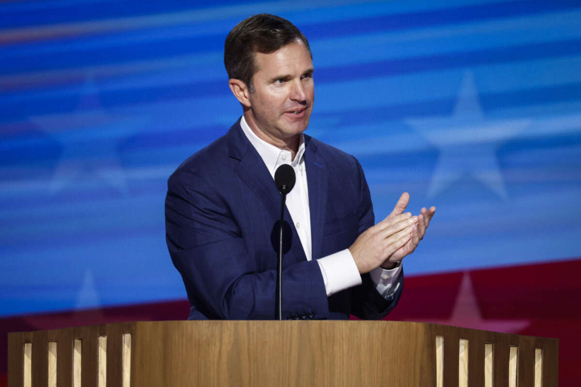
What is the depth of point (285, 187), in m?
10.292
